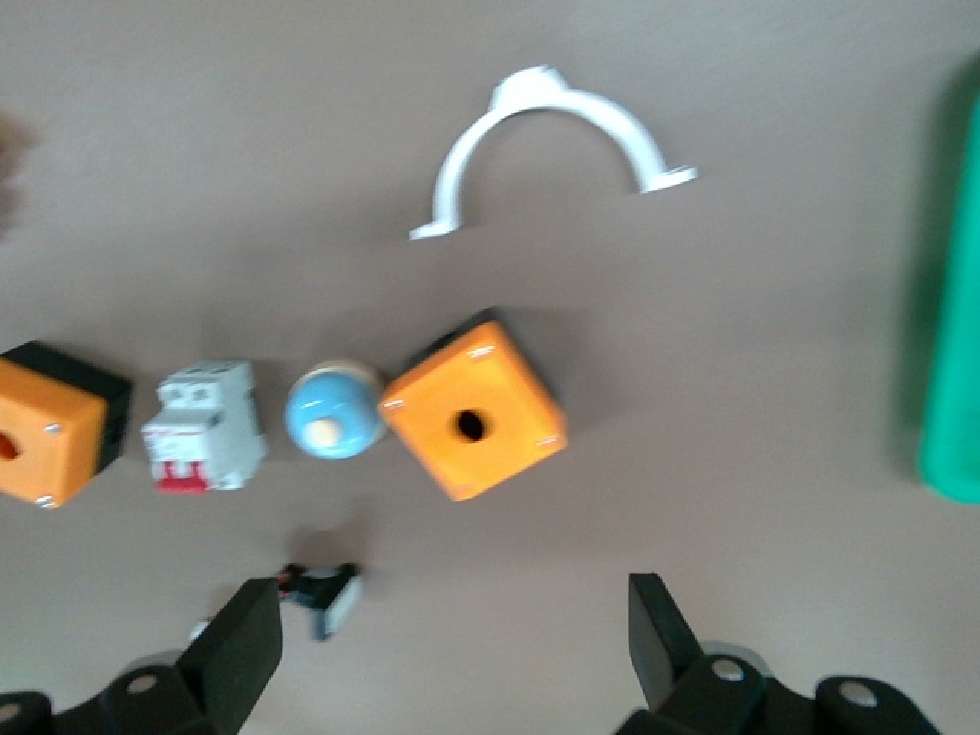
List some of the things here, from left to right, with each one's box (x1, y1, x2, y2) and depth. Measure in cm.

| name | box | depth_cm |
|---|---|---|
| orange box | [0, 341, 132, 508] | 36.0 |
| white circuit breaker | [142, 360, 268, 493] | 35.3 |
| blue round object | [285, 368, 386, 459] | 36.4 |
| orange box | [380, 315, 567, 501] | 33.8 |

